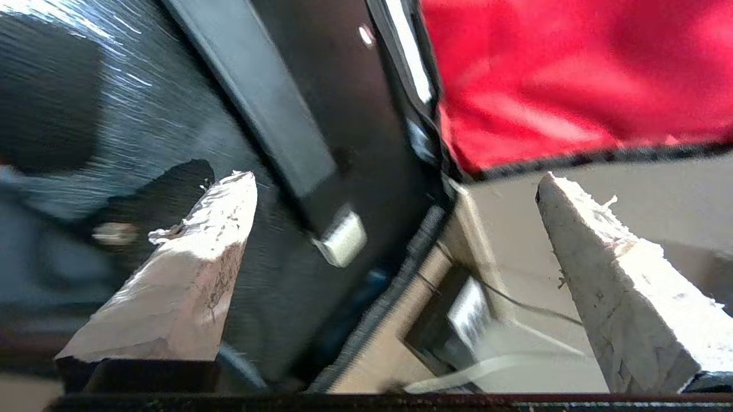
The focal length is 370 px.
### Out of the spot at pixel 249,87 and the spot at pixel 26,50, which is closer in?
The spot at pixel 26,50.

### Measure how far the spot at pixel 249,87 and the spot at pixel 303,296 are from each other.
11.6 centimetres.

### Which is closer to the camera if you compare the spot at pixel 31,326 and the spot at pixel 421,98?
The spot at pixel 31,326.

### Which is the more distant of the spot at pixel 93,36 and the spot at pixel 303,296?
The spot at pixel 303,296.

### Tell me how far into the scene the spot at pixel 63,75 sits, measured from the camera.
11.8 centimetres.

